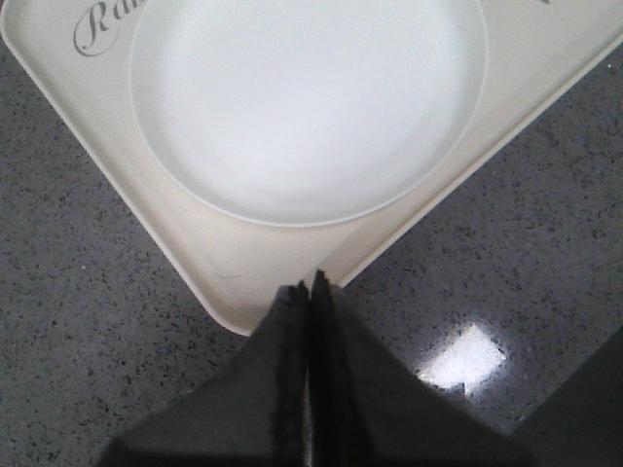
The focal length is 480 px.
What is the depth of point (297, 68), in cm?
26.8
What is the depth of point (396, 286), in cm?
23.0
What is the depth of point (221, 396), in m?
0.070
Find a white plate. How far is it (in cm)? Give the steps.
Location: (293, 112)
Edge pixels: (134, 112), (471, 112)
Span in the image = 471 - 134 = 337 px
Real span ≈ 17.6 cm
Distance = focal length · real span / span in the image = 480 · 17.6 / 337 = 25.1 cm
